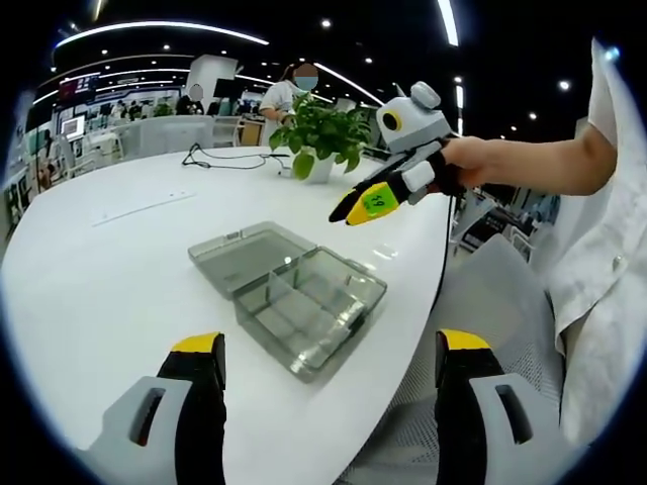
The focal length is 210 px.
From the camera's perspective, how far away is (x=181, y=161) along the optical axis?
0.681m

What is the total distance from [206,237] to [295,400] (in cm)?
29.5

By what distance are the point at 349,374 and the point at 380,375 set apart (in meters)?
0.037

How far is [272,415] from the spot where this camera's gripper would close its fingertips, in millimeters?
114

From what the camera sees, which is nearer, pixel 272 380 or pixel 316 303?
pixel 272 380

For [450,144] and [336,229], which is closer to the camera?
[450,144]

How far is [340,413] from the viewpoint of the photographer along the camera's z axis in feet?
0.507

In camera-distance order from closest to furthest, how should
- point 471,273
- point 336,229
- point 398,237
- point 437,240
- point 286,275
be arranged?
1. point 286,275
2. point 471,273
3. point 336,229
4. point 398,237
5. point 437,240

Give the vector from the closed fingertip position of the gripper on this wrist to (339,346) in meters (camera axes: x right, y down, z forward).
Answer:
(0.007, 0.039, 0.067)

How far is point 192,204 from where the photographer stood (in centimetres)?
41.3

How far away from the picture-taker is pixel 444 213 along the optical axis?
35.76 inches

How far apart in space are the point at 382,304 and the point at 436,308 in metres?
0.115

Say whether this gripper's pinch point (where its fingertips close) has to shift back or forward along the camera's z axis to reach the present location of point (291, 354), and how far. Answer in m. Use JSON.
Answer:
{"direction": "forward", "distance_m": 0.047}

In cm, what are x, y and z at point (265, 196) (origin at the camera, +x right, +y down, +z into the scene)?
(-16.8, -12.0, 54.2)

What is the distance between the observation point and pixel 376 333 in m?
0.253

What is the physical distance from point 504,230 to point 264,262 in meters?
2.912

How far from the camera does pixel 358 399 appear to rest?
17.1 cm

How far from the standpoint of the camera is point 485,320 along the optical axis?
0.688ft

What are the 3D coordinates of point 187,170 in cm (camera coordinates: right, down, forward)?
(-49.5, -25.1, 60.0)

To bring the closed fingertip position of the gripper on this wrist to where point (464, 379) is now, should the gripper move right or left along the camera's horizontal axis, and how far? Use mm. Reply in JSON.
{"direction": "right", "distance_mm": 49}

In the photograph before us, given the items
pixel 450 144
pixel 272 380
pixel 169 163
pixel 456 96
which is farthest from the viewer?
pixel 456 96

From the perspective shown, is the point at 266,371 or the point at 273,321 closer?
the point at 266,371

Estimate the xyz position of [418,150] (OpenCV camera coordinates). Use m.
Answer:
(0.101, -0.103, 0.209)

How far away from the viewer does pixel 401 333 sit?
0.260 meters

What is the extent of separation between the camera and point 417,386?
192mm

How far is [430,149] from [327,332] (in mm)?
238

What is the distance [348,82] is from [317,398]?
5647mm
